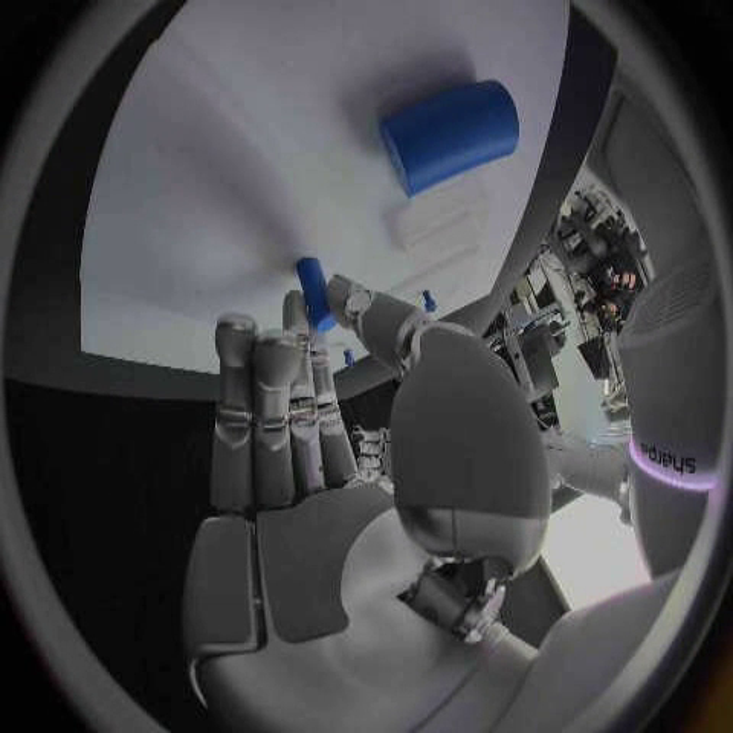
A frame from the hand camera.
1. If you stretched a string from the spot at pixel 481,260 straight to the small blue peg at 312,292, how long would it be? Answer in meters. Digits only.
0.208
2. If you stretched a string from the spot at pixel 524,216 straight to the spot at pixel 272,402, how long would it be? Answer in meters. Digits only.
0.265
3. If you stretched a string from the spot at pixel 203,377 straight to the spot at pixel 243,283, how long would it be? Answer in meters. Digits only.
0.186
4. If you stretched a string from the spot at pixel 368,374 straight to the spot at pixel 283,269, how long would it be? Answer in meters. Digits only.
0.448
